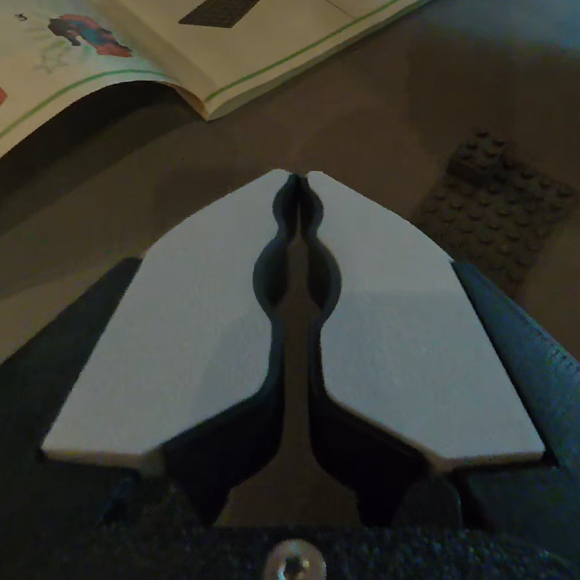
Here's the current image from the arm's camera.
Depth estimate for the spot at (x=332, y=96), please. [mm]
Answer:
238
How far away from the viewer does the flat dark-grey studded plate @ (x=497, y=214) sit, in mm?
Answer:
207
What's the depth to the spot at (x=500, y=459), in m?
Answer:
0.067
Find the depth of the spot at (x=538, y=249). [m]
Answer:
0.200
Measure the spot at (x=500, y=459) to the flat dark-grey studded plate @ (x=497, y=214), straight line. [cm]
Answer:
16.1
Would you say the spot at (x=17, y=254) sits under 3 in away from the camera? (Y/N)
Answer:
N
